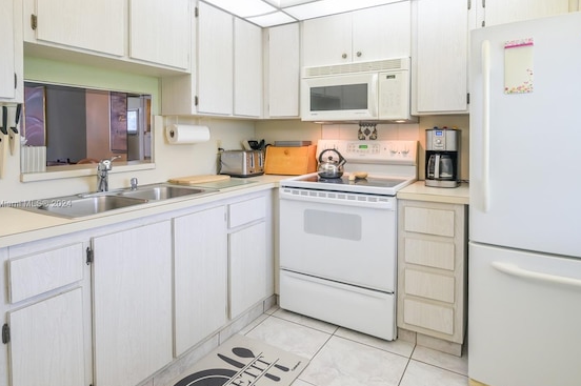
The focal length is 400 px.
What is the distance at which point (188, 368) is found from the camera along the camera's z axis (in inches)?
85.1

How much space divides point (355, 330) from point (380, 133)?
4.74 ft

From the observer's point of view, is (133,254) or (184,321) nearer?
(133,254)

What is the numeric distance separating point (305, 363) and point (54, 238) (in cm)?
147

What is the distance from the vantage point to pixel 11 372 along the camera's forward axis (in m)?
1.31

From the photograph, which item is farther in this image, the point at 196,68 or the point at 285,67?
the point at 285,67

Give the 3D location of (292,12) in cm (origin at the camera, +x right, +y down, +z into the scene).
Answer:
(1, -127, 286)

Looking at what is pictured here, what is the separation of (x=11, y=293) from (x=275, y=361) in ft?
4.63

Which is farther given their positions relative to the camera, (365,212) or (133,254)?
(365,212)

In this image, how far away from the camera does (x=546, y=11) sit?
2301mm

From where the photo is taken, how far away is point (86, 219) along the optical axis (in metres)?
1.55

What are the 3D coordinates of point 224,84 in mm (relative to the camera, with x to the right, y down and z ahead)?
(-463, -758, 2823)

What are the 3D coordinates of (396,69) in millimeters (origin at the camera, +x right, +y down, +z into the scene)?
(685, -799, 2671)

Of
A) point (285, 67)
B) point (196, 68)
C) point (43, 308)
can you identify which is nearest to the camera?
point (43, 308)

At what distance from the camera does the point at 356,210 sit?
2.49 m

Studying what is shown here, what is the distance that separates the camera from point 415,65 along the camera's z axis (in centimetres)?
267

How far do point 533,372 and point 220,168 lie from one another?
2357mm

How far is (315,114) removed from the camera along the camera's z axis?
2966 mm

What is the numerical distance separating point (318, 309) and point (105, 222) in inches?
62.5

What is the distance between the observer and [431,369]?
87.0 inches

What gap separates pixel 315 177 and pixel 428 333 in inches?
51.1

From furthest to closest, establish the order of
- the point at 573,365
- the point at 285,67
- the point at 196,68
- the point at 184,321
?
the point at 285,67, the point at 196,68, the point at 184,321, the point at 573,365

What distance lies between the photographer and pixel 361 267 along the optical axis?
8.22 feet
